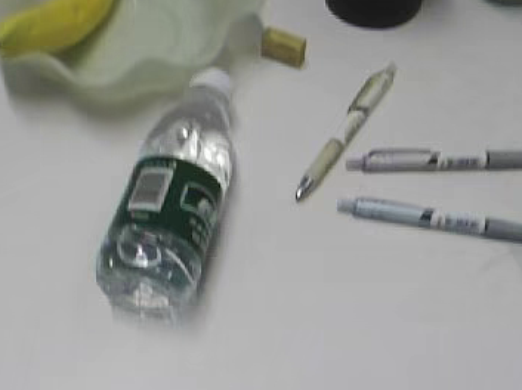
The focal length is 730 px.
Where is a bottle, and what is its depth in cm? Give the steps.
Pixel: (151, 257)
Edges: (131, 177), (222, 206)
Apparent size = sqrt((222 - 131)^2 + (206 - 177)^2) = 96 px
Physical size: about 5.7 cm
Distance from the camera = focal length * physical size / apparent size = 730 * 5.7 / 96 = 43.3 cm
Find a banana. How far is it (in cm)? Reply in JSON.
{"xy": [53, 25], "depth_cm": 50.5}
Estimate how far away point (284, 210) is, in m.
0.476
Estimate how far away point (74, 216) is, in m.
0.475
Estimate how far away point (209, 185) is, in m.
0.430
